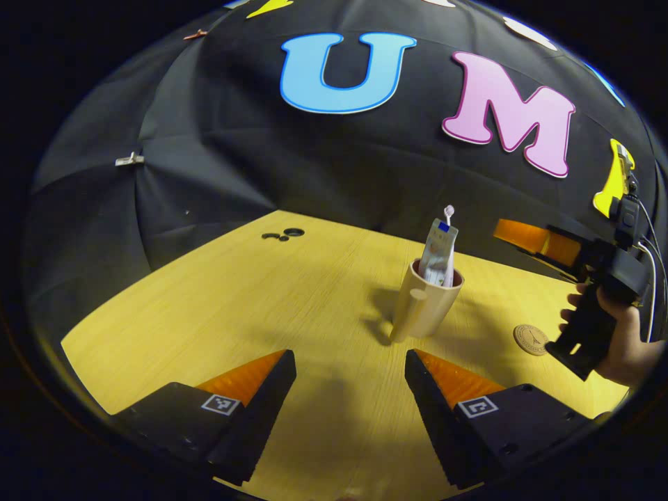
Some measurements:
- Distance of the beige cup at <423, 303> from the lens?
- 20 cm.
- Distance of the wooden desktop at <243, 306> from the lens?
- 29 cm.
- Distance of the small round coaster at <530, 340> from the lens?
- 24 cm.
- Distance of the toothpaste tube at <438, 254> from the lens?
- 24 cm.
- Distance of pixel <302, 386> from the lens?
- 19 cm.
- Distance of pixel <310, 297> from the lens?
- 33 cm.
